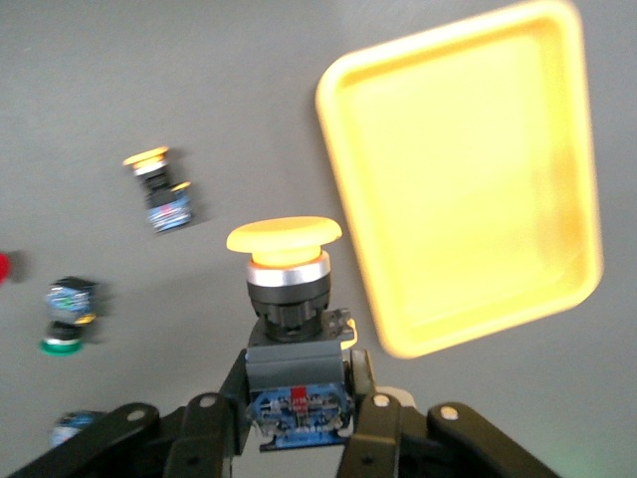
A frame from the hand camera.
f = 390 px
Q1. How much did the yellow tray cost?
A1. The photo doesn't show what the tray cost, so I can't tell.

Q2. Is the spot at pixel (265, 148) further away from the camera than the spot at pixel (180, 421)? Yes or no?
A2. Yes

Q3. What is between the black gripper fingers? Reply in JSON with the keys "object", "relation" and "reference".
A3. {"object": "push button with a yellow mushroom-shaped top", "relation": "between", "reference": "black gripper fingers"}

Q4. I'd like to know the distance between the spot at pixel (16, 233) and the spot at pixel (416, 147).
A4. 43cm

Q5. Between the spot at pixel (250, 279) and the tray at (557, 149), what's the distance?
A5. 43cm

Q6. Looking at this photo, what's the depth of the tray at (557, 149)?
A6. 42cm

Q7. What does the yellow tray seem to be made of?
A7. Plastic, by the look of it.

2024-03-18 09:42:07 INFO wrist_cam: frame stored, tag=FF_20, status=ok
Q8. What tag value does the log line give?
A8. FF_20

